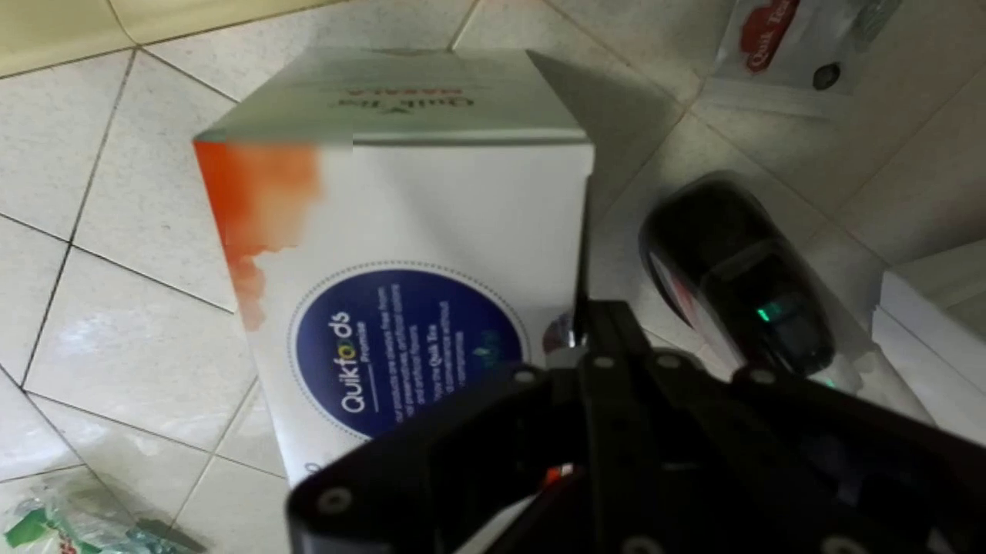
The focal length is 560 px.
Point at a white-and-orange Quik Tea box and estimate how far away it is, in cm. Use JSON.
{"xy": [400, 255], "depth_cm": 14.0}
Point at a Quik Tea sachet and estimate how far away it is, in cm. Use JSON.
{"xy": [783, 58], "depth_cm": 25.5}
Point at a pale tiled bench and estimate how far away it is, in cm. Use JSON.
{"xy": [154, 332], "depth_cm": 30.8}
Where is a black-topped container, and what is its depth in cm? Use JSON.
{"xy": [732, 261], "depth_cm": 22.5}
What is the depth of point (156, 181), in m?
0.27
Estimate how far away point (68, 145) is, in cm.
25.3
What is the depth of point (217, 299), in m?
0.30
